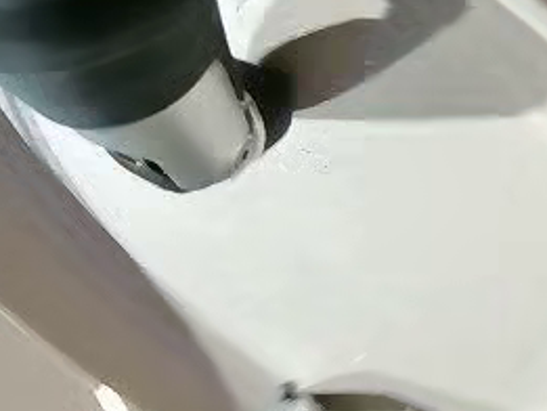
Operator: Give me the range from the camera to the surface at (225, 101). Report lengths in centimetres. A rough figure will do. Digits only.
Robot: 9
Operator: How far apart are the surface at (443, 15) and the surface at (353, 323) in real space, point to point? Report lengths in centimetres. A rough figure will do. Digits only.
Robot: 9
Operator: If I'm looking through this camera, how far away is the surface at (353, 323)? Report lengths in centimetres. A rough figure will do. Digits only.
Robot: 17
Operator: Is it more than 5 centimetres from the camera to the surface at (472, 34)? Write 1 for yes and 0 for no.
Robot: 1
